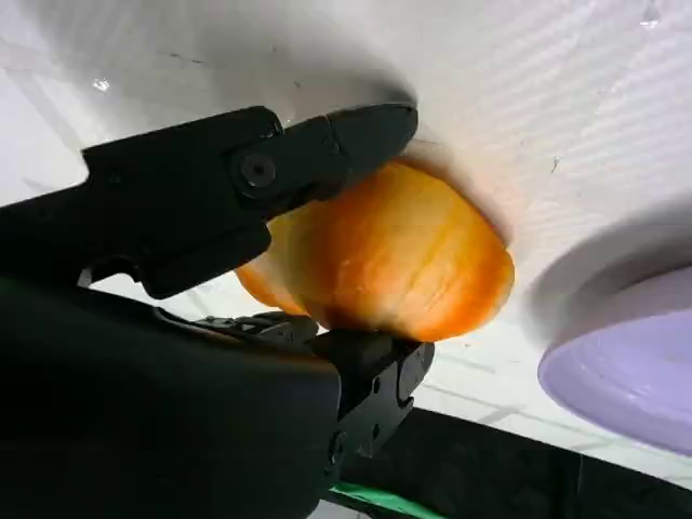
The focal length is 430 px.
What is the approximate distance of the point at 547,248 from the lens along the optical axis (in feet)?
0.51

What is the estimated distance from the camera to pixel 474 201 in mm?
145

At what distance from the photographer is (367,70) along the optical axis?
0.368 ft

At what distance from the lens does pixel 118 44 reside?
0.13 meters

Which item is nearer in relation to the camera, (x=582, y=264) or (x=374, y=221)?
(x=374, y=221)

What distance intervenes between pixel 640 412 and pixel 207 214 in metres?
0.24

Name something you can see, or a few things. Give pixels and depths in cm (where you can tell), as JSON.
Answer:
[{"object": "bread", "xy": [390, 271]}, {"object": "plate", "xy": [627, 368], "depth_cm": 20.2}, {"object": "tabletop", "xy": [562, 85], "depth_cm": 10.0}]

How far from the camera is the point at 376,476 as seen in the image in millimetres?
650

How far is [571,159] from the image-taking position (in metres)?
0.12

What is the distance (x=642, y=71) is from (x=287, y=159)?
0.08 meters

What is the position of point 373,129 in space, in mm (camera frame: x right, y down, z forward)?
(6, -31, 97)

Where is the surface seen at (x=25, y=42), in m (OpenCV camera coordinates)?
(-0.109, -0.075, 0.143)

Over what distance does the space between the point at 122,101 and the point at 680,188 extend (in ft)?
0.60

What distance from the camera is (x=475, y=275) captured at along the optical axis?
12.8 cm

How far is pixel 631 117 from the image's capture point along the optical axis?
0.331 feet

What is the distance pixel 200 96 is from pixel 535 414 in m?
0.34

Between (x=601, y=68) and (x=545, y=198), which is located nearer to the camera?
(x=601, y=68)

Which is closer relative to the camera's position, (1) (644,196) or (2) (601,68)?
(2) (601,68)
